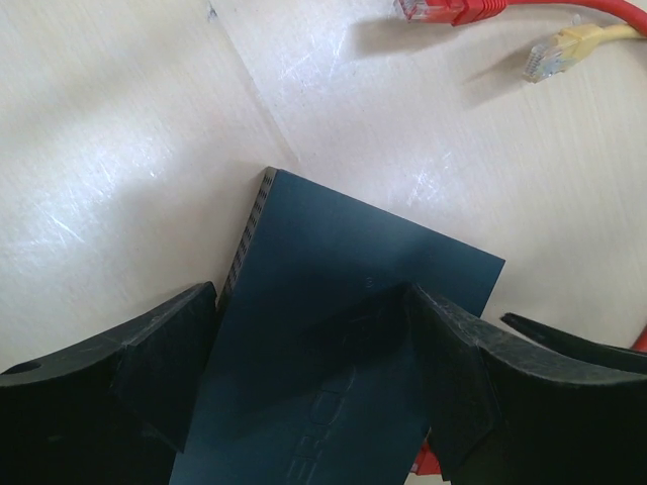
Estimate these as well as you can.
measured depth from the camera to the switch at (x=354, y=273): 14.4 cm
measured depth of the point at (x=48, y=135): 12.6 cm
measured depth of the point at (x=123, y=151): 13.3 cm
